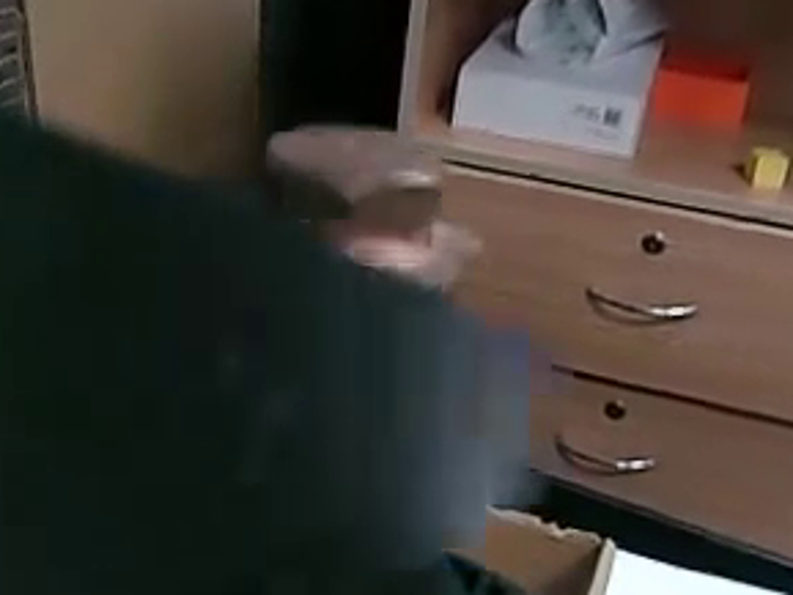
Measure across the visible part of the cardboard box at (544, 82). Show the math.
Physical size: about 15.9 cm
Edges: (465, 68), (646, 101)
Size in the image = sqrt((646 - 465)^2 + (101 - 68)^2) = 184 px
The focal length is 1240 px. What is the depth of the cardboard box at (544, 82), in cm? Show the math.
Depth = focal length * physical size / size in the image = 1240 * 15.9 / 184 = 107.2 cm
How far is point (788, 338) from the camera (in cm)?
102.6
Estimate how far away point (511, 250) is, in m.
1.080
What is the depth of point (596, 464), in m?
1.146
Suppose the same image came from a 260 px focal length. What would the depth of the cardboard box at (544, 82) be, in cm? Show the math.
Depth = focal length * physical size / size in the image = 260 * 15.9 / 184 = 22.5 cm
